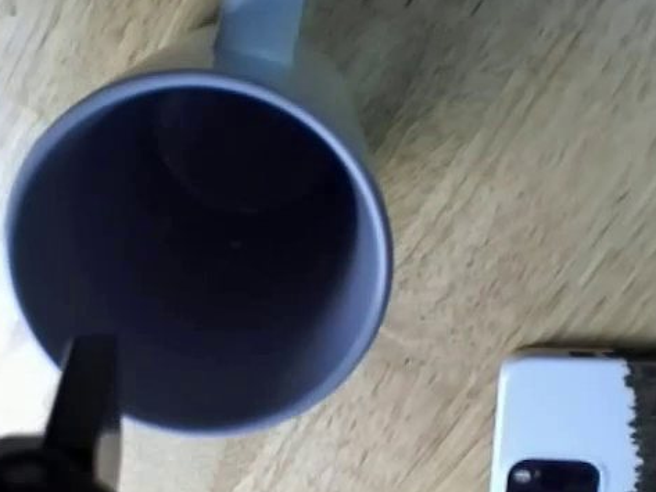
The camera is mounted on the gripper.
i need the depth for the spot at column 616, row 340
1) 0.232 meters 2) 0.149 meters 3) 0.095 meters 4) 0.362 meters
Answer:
4
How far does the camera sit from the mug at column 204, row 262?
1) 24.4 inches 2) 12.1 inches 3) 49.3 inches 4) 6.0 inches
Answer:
2
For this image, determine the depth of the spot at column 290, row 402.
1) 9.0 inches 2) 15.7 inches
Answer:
1
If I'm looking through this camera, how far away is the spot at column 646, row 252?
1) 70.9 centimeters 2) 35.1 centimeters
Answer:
2
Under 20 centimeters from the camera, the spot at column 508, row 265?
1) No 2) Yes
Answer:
1
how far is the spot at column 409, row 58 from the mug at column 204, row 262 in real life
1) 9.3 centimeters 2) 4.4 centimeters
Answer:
1
